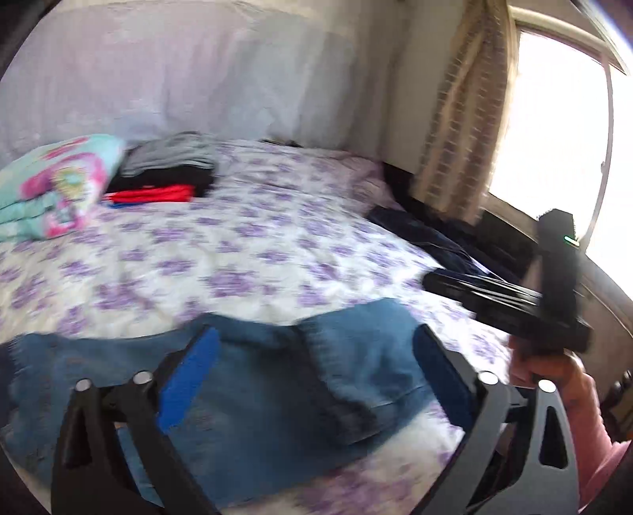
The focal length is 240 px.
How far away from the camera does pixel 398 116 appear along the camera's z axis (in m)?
0.94

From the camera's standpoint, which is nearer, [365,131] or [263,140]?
[263,140]

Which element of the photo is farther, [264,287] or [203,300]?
[264,287]

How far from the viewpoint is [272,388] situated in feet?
0.62

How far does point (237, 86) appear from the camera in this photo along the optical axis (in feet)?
1.97

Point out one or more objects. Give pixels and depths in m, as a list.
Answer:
- flowered bed [237,254]: 0.379 m

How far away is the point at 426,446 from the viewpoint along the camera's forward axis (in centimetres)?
16.4

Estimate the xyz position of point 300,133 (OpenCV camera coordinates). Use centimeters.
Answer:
(-5.1, -46.5, 81.0)

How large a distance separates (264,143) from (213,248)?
0.52m

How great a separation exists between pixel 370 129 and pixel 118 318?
1.11 meters

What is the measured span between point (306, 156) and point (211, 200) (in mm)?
416

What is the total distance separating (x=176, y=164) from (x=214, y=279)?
387 mm

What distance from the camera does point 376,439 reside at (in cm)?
17.0

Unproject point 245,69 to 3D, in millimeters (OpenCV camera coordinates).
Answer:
(-223, -609, 578)

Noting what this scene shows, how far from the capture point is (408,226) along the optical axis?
678 mm

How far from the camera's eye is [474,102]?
23.38 inches

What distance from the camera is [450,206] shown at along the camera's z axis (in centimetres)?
78.6

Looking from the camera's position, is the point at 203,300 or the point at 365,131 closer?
the point at 203,300
